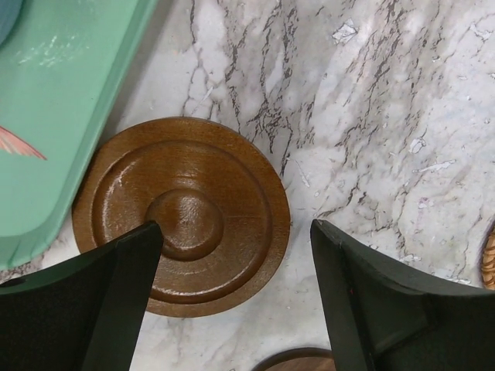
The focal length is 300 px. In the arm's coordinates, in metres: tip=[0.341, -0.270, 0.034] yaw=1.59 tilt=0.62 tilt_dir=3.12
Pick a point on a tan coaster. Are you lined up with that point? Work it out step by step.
Tan coaster: pixel (188, 174)
Where the gripper would land if it went straight down: (235, 221)
Error right in the image ≈ -0.023 m
Error up in the image ≈ 0.025 m
Image right, in the arm's axes = (cos(yaw), sin(yaw)) = (cos(1.59), sin(1.59)) = (-0.019, 1.000)
Image up, in the arm's axes = (-sin(yaw), cos(yaw)) = (-1.000, -0.019)
Move = error right × image right + error up × image up = -0.023 × (-0.019, 1.000) + 0.025 × (-1.000, -0.019) = (-0.025, -0.023) m
Goal = tip + move = (0.341, -0.270) + (-0.025, -0.023) = (0.316, -0.293) m
Length of the move = √((-0.025)² + (-0.023)²) = 0.034 m
Lined up (within 0.02 m)? 0.034 ≥ 0.02, so no
